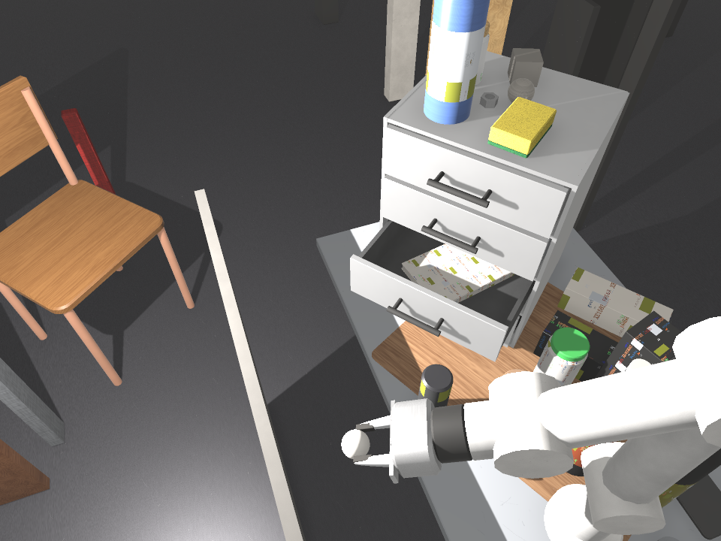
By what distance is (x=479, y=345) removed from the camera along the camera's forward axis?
941 mm

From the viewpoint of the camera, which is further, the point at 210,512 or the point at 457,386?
the point at 210,512

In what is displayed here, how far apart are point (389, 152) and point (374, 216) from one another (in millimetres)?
1513

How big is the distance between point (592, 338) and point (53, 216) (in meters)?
1.64

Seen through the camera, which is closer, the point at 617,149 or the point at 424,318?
the point at 424,318

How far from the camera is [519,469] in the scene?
632 millimetres

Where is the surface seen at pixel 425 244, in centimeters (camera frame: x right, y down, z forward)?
(13.5, -5.4, 112.7)

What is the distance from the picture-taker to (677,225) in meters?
2.38

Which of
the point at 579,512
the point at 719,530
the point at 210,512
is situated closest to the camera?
the point at 579,512

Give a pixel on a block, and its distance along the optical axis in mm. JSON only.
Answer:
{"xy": [525, 64], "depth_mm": 908}

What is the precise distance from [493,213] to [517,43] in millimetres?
2968

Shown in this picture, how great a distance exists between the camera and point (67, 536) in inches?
61.95

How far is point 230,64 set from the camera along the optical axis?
3.26 meters

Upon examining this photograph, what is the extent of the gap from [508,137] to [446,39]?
16.7 cm

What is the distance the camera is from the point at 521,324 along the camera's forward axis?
1.04 metres

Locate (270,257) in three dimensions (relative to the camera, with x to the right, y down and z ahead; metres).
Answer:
(-0.374, -0.055, 2.265)

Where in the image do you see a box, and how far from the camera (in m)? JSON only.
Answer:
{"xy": [607, 303], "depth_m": 1.091}

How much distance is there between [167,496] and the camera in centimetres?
164.5

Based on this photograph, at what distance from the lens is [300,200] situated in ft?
8.16
